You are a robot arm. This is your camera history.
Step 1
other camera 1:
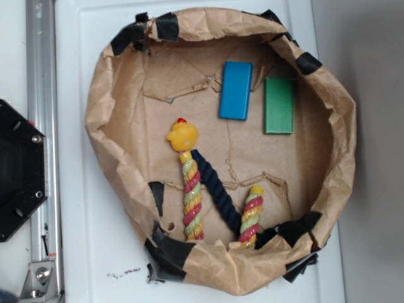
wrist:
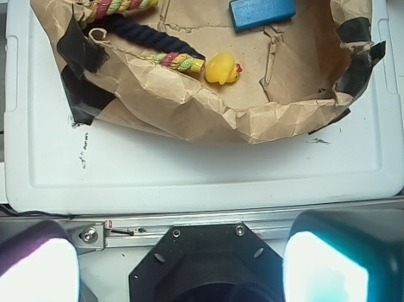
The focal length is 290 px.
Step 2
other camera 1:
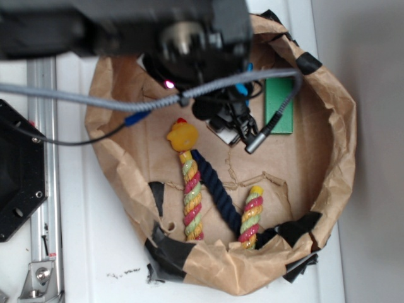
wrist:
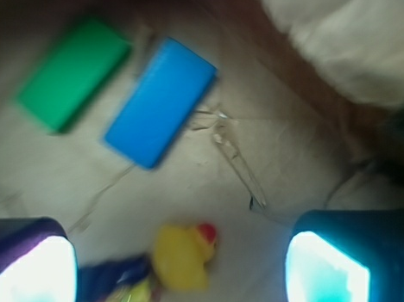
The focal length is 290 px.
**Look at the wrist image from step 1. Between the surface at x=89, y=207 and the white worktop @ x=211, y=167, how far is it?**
Around 5.0 inches, point to point.

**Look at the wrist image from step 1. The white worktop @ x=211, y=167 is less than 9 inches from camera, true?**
no

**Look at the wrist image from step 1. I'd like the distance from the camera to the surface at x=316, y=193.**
About 11.4 inches.

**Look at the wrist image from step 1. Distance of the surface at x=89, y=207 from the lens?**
I'd say 10.7 inches.

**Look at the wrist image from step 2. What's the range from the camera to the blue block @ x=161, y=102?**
Somewhere near 5.3 inches.

